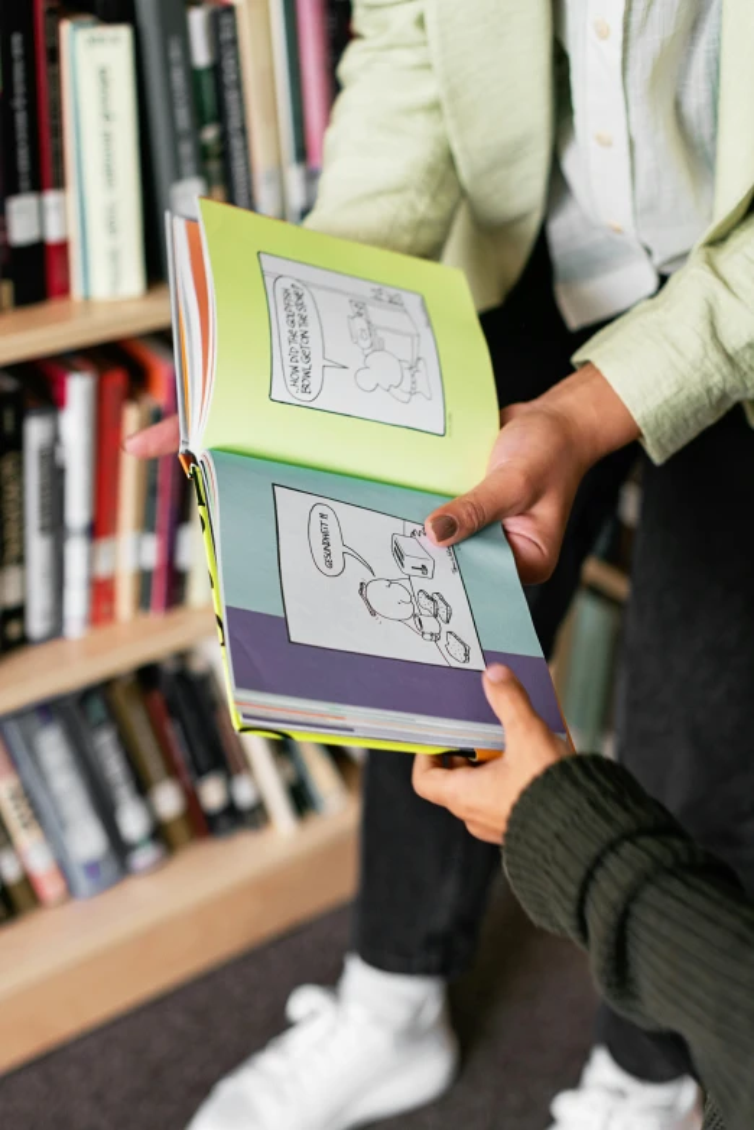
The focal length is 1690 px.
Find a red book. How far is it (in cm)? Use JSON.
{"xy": [166, 468], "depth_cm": 148.5}
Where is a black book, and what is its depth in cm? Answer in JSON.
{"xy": [113, 781], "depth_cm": 157.3}
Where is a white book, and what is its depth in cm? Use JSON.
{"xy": [106, 161], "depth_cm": 134.1}
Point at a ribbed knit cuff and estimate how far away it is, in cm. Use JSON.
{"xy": [574, 837], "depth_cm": 93.3}
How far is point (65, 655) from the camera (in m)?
1.499
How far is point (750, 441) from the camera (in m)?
1.211
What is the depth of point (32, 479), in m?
1.425
